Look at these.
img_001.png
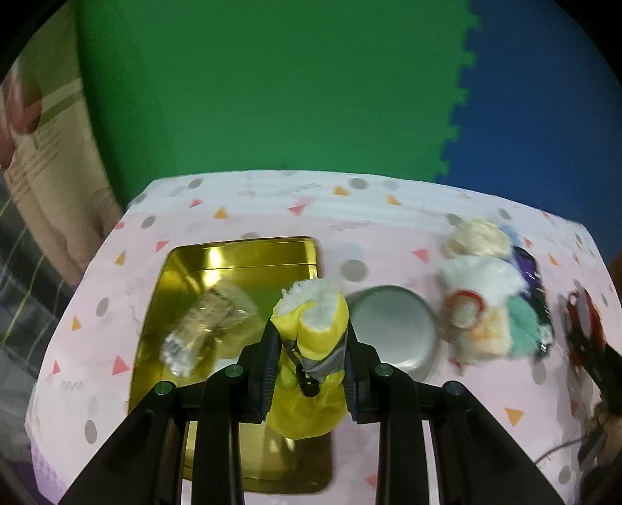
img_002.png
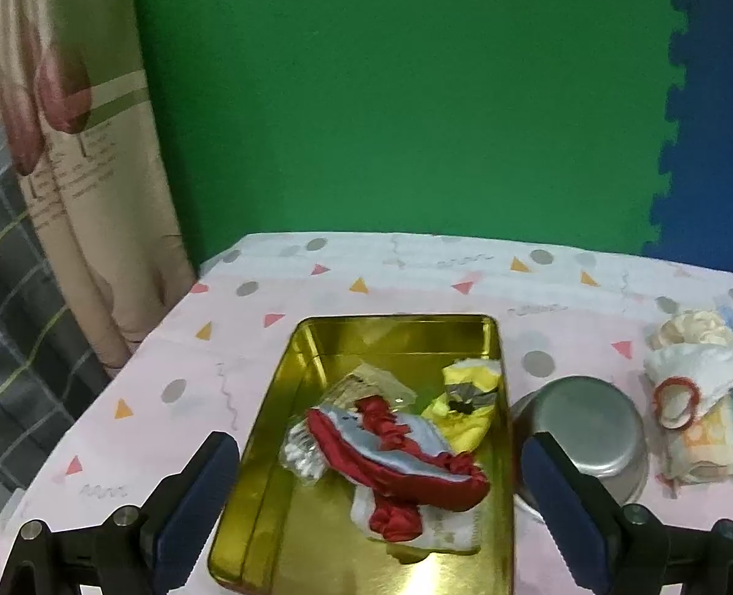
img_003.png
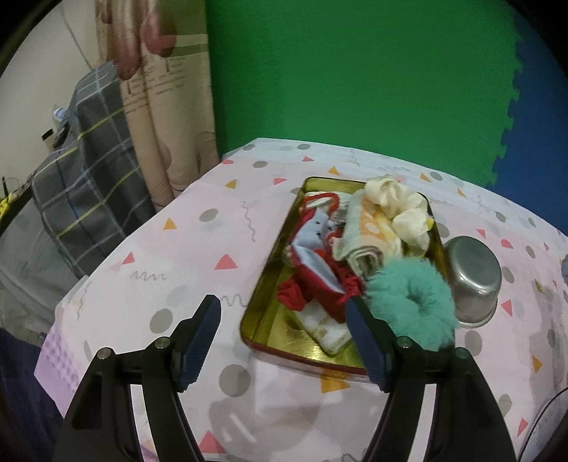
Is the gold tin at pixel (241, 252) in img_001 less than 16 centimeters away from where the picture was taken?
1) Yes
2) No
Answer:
2
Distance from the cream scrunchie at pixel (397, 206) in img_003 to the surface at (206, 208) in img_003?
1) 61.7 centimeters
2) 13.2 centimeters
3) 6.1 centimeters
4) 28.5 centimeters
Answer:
4
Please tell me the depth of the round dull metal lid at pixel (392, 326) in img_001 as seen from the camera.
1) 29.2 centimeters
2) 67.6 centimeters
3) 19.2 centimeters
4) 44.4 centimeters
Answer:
3
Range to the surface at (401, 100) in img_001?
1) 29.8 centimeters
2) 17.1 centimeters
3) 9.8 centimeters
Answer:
1
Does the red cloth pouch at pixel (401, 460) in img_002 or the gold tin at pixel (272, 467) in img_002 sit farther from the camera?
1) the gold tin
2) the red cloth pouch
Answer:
1
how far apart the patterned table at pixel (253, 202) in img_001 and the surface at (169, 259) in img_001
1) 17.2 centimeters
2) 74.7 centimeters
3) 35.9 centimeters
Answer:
1
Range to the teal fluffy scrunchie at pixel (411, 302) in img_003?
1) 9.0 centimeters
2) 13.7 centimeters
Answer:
2
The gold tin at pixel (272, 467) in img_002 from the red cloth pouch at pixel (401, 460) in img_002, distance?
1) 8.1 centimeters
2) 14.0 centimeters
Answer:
2
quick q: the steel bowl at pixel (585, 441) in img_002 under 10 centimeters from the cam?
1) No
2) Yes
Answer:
1
